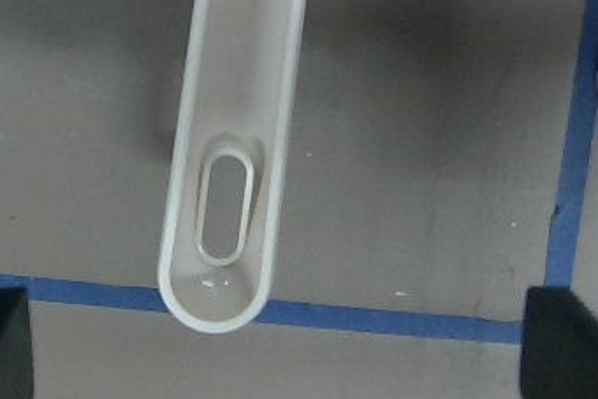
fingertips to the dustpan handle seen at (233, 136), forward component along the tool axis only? 0.083 meters.
